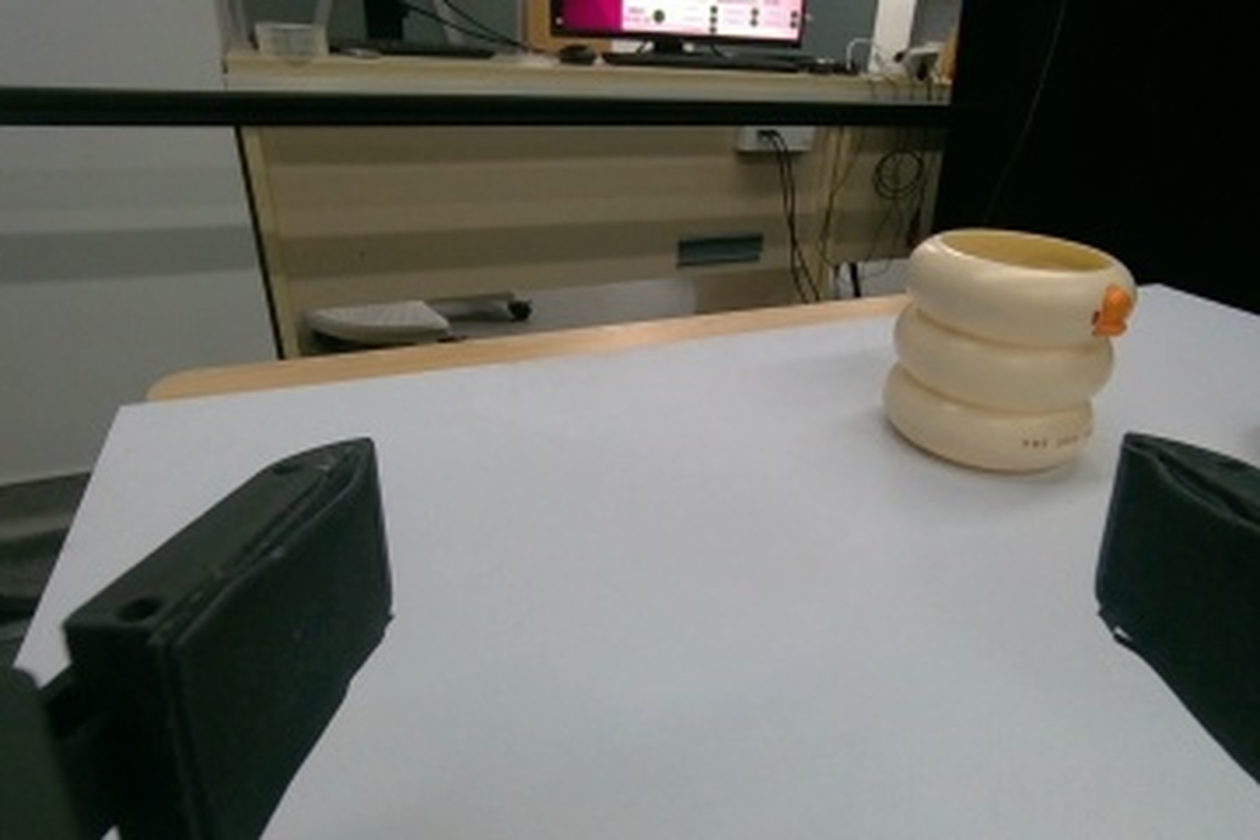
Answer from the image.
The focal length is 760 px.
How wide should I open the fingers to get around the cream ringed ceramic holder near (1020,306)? 97 mm
